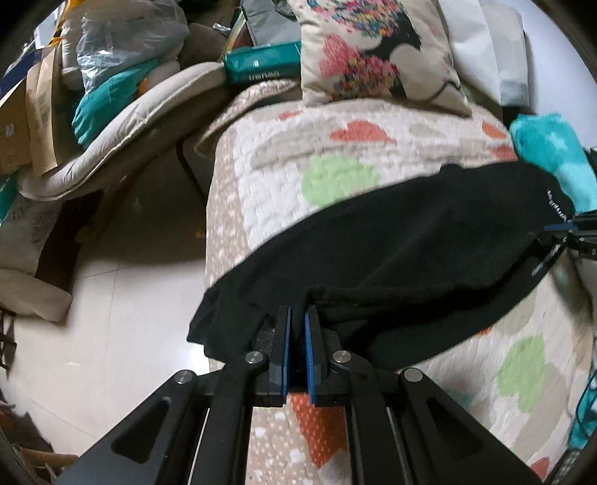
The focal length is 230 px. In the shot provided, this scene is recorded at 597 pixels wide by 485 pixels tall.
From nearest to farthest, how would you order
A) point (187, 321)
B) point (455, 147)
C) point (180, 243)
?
point (455, 147)
point (187, 321)
point (180, 243)

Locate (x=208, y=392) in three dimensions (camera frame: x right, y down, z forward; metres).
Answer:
(-0.030, 0.048, 0.063)

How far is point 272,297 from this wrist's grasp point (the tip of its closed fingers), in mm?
24

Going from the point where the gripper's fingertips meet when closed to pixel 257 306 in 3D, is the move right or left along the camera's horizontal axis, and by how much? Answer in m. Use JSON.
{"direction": "left", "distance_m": 0.026}

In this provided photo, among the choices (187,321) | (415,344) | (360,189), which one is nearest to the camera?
(415,344)

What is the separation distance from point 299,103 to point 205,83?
0.185 m

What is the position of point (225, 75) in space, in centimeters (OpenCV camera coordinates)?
(-14.5, -35.1, 34.3)

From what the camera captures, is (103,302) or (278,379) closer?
(278,379)

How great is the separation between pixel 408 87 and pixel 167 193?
883 mm

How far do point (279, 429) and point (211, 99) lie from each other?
506 mm

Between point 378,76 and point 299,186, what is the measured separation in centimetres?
28.3

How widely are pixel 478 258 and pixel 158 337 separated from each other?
67.3cm

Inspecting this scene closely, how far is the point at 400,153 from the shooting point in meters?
0.273

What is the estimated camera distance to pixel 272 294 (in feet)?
0.492

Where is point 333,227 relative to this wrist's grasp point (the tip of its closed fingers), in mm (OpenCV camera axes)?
(26, -52, 34)

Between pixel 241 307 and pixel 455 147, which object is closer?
pixel 241 307

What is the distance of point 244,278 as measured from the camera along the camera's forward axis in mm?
164

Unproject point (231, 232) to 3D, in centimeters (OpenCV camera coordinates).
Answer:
(-7.2, -2.0, 24.3)

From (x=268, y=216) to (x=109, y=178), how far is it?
41.0cm

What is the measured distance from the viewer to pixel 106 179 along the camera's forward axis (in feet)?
1.144

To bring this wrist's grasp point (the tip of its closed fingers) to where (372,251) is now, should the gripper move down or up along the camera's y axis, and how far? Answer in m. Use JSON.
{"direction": "up", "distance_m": 0.035}

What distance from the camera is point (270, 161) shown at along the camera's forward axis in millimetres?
277

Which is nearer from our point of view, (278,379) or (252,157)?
(278,379)

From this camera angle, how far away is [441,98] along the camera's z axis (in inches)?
12.41

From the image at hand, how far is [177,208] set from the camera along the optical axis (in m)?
0.746

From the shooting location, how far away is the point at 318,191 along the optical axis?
239 mm

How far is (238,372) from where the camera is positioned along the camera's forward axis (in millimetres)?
68
